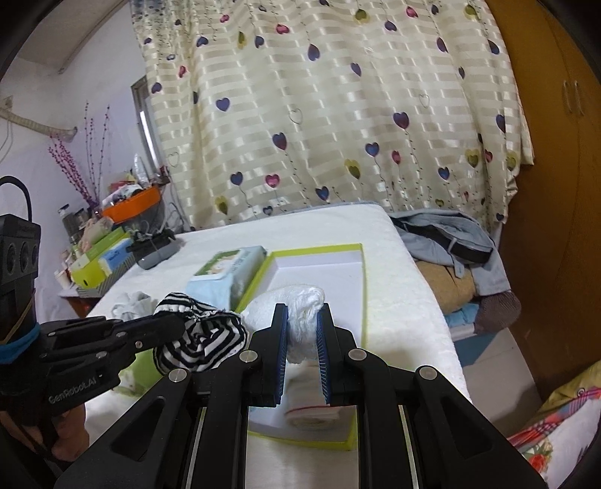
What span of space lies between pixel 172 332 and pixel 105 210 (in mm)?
1010

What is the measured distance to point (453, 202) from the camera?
70.5 centimetres

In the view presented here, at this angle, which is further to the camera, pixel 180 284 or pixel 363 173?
pixel 363 173

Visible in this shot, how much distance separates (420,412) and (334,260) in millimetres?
318

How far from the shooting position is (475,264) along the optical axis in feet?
1.617

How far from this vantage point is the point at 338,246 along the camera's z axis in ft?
1.189

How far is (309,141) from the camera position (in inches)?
26.34

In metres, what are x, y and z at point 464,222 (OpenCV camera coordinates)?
(0.516, -0.092, 0.585)

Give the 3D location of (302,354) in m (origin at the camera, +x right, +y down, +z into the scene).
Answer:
(0.002, 0.055, 0.116)

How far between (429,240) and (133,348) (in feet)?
2.264

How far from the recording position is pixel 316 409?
5.44 inches

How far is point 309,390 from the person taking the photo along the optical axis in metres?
0.152

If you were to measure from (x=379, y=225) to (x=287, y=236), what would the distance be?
0.652 ft

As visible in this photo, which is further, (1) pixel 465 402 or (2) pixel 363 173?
(2) pixel 363 173

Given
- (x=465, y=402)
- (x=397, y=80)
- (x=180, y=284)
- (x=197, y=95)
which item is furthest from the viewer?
(x=197, y=95)

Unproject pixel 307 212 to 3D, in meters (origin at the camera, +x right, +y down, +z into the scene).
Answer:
(0.022, -0.105, 0.607)

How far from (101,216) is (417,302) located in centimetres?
123.0

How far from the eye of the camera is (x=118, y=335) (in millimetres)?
104

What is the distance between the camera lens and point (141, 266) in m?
0.543

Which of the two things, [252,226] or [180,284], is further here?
[252,226]

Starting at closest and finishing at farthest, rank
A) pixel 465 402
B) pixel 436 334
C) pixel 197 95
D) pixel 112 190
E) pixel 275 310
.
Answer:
pixel 465 402 → pixel 275 310 → pixel 436 334 → pixel 197 95 → pixel 112 190

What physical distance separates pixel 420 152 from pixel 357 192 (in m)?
0.281

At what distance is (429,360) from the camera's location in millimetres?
185
